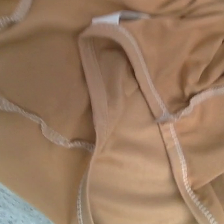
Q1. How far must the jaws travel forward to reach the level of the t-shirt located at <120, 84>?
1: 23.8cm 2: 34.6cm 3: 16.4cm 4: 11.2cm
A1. 4

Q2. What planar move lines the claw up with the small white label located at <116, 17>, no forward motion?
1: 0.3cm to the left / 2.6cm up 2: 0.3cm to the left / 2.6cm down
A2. 1

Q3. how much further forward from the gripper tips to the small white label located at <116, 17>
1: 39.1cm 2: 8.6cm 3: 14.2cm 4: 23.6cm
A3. 3

